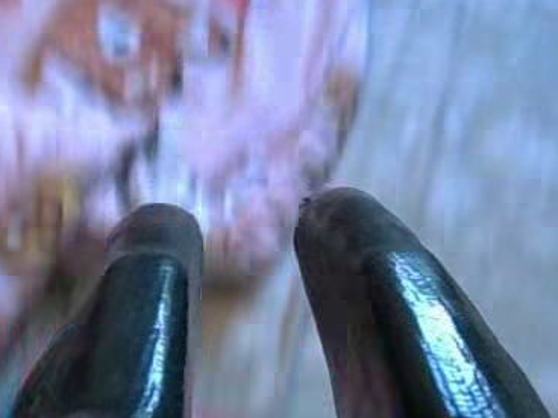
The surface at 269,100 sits 55.4 cm from the camera.
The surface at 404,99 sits 61.1 cm from the camera.
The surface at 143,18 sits 63.4 cm from the camera.
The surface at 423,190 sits 53.4 cm from the camera.
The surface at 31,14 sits 62.4 cm from the camera.
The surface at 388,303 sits 6.5 cm from the camera.
